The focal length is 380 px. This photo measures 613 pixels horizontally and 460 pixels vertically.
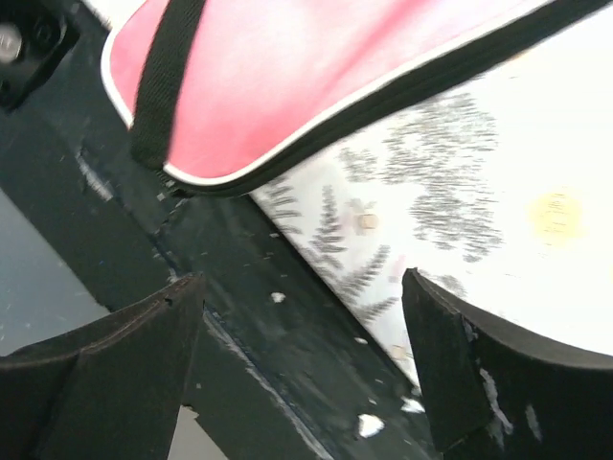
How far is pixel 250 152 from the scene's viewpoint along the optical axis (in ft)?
0.56

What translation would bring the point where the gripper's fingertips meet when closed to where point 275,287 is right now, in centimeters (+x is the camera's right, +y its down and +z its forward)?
(-1.6, 1.1, 6.4)

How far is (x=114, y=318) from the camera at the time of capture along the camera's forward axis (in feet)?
0.32

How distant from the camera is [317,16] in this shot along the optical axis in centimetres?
16.4

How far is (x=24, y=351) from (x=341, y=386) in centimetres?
17.1

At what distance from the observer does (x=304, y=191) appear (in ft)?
0.66

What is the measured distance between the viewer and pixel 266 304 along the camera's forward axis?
0.22m

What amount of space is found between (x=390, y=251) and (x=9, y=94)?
0.24 m

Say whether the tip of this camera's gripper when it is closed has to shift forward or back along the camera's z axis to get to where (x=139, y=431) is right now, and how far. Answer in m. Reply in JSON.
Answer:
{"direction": "back", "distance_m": 0.056}

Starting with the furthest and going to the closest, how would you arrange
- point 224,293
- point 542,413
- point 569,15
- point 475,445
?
point 224,293
point 569,15
point 475,445
point 542,413

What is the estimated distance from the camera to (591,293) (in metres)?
0.18

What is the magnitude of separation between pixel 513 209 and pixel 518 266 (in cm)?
2.9

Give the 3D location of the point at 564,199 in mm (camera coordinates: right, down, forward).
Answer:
(122, -16, 177)

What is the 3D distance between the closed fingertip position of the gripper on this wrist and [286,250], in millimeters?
61

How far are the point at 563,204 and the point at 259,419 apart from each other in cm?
20.2

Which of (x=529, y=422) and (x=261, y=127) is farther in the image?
(x=261, y=127)

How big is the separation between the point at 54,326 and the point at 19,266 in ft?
0.15

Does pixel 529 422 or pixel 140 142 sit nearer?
pixel 529 422

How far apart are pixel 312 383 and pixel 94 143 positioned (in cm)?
19.1

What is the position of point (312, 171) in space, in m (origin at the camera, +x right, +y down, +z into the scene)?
(0.003, -0.033, 0.197)

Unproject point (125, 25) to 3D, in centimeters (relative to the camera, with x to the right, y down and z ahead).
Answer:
(-8.5, -9.8, 17.5)

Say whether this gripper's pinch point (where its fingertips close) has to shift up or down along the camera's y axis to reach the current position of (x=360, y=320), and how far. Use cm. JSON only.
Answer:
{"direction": "down", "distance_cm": 2.8}

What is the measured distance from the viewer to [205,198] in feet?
0.70

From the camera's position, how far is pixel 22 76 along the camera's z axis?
0.708 feet

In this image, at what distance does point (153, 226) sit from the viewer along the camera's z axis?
221 mm

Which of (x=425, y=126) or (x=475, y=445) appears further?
(x=425, y=126)

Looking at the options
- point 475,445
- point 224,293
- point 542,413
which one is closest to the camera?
point 542,413
